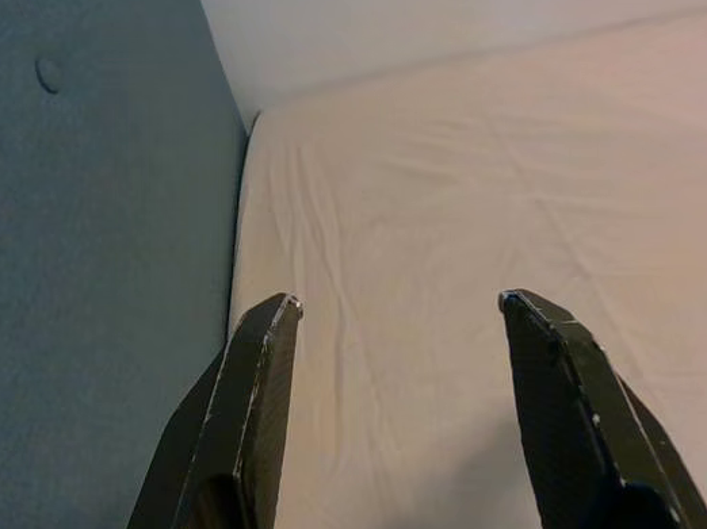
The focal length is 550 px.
[INFO] the point at (484,110) distance from lens: 766 mm
[INFO] the point at (113,439) depth from viewpoint: 351 mm
[INFO] measured depth of the point at (394,49): 833 mm
[INFO] z offset the point at (290,227) from the point at (523,305): 561 mm
[INFO] the point at (484,110) to the point at (394,49) dist: 178 mm
[INFO] the point at (220,12) depth (from camera): 773 mm
